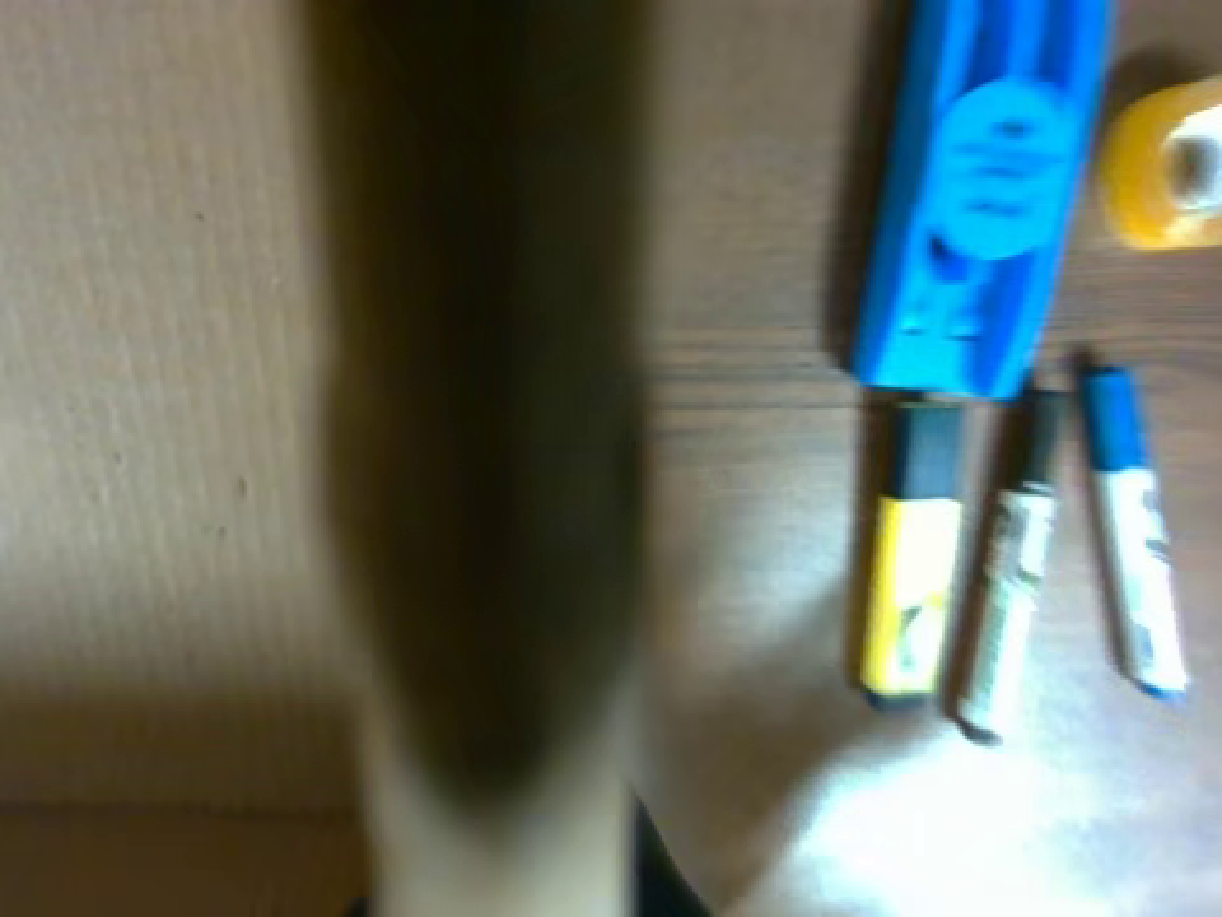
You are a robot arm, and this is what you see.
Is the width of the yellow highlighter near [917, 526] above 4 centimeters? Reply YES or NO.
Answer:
NO.
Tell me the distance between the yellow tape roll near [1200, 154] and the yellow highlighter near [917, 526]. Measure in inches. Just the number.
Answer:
6.4
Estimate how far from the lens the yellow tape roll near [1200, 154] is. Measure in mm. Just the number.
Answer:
285
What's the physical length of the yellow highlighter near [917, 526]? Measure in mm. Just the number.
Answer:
111
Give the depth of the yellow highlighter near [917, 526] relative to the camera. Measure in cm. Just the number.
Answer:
29.2
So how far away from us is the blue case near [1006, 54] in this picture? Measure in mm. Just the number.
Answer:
255
